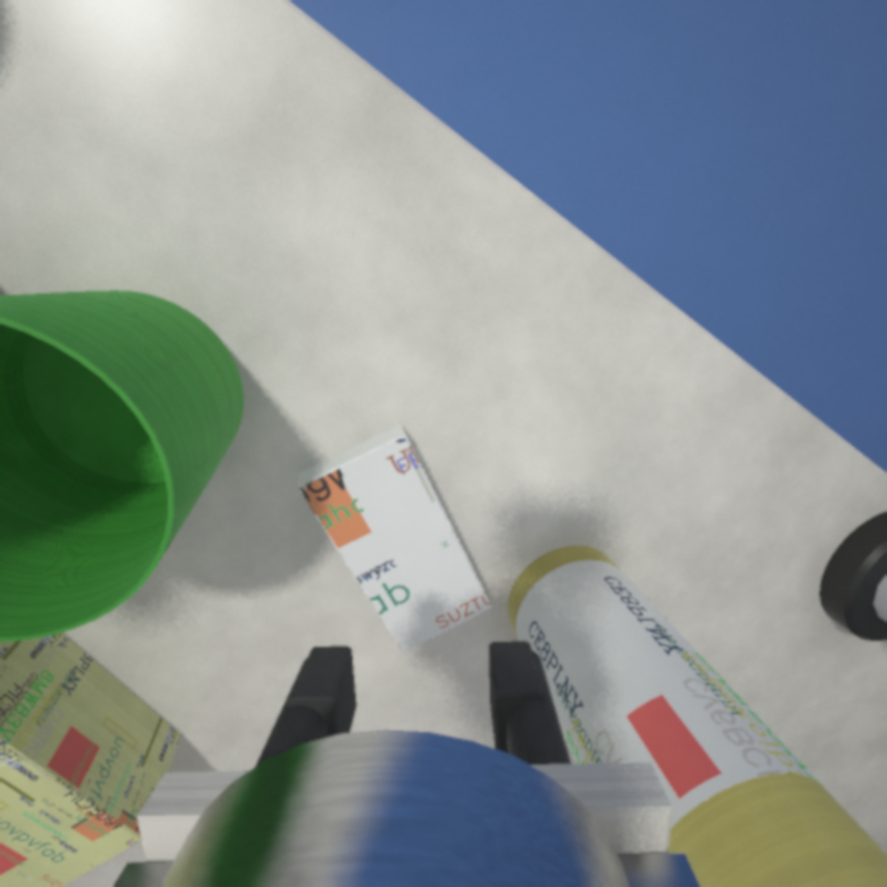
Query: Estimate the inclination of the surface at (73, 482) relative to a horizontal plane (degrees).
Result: 89
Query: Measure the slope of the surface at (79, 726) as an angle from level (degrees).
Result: 90
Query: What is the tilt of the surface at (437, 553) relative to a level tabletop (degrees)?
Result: 0
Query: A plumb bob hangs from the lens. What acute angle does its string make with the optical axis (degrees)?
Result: 22
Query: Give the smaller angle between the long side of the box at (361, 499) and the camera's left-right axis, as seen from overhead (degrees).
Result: 66
